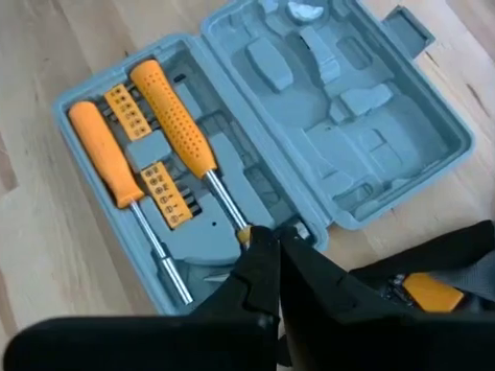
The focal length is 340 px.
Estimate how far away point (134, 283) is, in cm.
24.3
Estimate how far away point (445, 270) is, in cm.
22.9
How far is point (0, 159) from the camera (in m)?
0.27
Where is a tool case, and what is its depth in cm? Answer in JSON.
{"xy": [332, 129], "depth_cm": 25.5}
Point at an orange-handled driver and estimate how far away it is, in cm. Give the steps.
Location: (102, 147)
Opposite edges: (78, 102), (184, 303)
Apparent span = sqrt((184 - 78)**2 + (303 - 102)**2) = 227 px
Real span ~ 16.4 cm
Distance from the camera = focal length * real span / apparent span = 340 * 16.4 / 227 = 24.6 cm
